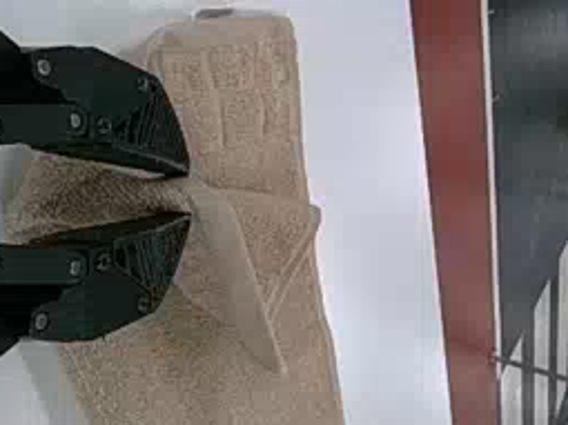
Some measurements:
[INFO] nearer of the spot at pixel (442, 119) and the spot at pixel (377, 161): The spot at pixel (377, 161).
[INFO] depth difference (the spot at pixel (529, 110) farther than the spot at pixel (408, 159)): 10ft.
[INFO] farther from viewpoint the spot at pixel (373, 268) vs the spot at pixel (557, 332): The spot at pixel (557, 332).
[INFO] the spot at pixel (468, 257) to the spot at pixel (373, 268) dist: 9ft.
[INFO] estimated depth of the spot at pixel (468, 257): 10ft.
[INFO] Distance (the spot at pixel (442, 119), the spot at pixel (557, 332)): 13ft.
